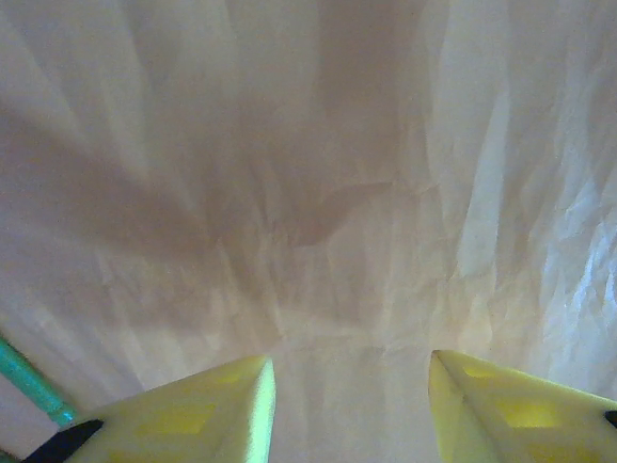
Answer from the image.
The lateral shift required before the jaws line up with the paper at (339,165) is 0.3cm to the left.
As shown by the wrist cam, the gripper reaches the paper in aim by moving up.
The forward offset of the paper from the gripper's fingertips along the approach axis is 0.9cm.
